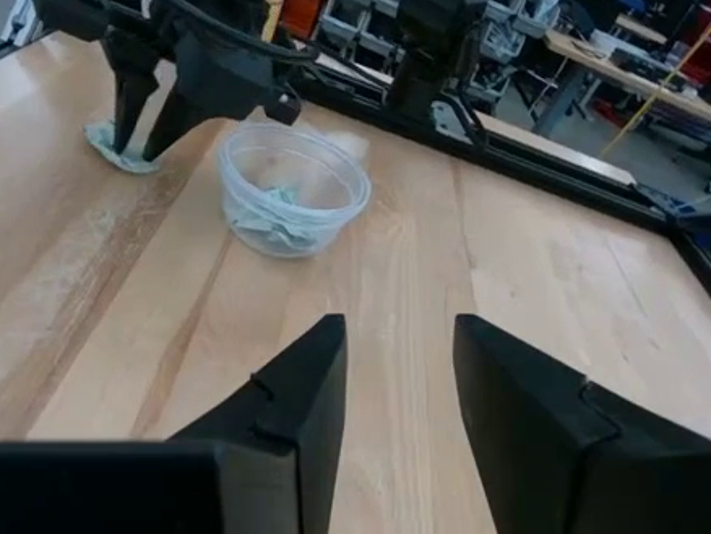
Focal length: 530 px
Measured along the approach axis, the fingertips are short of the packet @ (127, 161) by 10.9 in.
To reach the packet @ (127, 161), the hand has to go left.
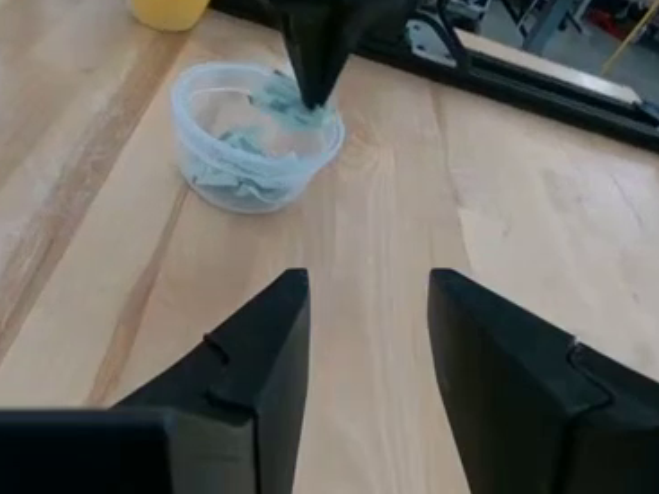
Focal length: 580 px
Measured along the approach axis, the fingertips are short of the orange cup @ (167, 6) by 16.3 in.
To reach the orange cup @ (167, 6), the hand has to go left.
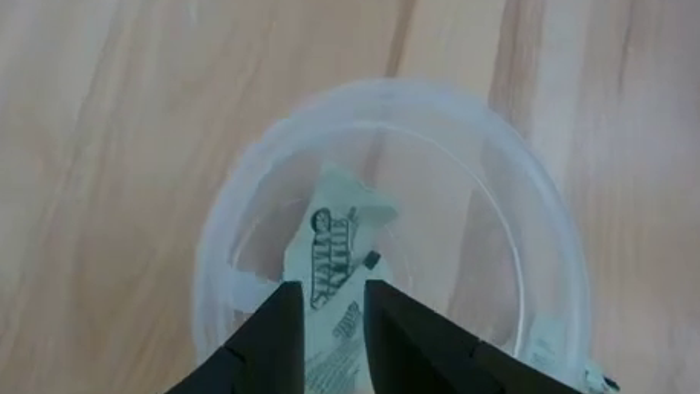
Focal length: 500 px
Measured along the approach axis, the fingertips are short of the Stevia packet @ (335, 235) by 2.0 in.
